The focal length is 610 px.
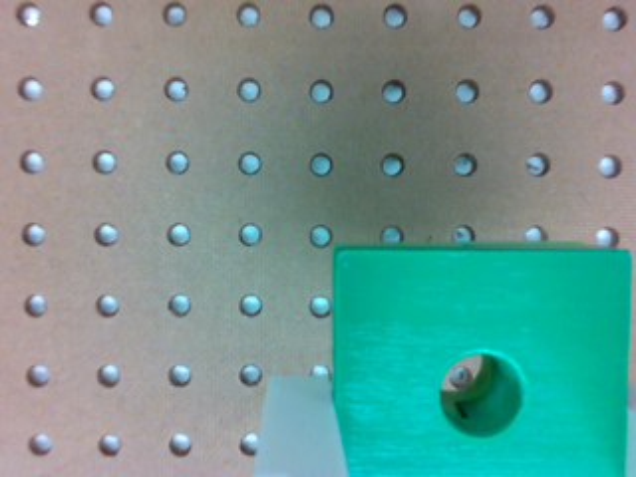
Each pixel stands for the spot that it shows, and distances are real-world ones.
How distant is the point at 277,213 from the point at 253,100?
40mm

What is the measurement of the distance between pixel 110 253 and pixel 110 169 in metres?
0.03

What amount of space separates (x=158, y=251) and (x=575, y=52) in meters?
0.16

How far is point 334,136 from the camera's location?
21.4 cm

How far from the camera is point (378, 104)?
21.3 centimetres

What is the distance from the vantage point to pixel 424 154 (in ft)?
0.70

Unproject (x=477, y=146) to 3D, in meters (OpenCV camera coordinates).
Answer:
(0.055, -0.032, 0.214)

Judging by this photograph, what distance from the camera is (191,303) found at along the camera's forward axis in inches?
8.55

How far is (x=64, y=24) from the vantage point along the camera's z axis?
0.692 feet

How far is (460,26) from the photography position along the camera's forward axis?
211 mm

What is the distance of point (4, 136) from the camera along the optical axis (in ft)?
0.70

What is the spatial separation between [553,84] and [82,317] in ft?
0.60

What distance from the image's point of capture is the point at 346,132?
21.3 centimetres

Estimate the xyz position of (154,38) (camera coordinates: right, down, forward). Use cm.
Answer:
(-5.7, -6.8, 21.1)

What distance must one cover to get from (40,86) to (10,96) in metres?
0.01

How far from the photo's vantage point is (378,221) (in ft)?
0.71

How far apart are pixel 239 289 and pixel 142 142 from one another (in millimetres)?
62

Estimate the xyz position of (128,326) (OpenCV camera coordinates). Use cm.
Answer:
(-6.8, 3.2, 21.8)
